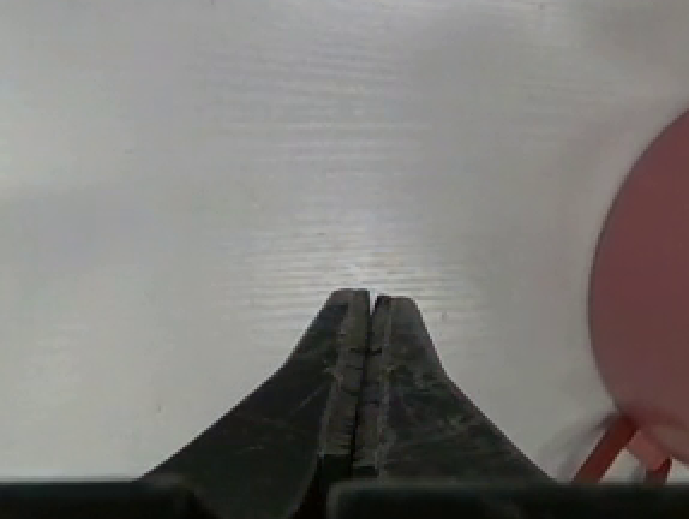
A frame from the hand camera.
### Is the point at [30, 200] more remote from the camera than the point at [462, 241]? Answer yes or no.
No

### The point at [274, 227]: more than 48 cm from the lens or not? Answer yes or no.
No

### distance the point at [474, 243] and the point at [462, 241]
Around 0.4 cm

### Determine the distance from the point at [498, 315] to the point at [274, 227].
Around 8.0 cm

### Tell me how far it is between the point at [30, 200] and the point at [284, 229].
Around 6.9 cm

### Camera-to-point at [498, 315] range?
Around 30.1 cm

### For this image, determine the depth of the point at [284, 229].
Around 27.3 cm

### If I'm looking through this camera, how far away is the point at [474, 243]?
Around 29.1 cm

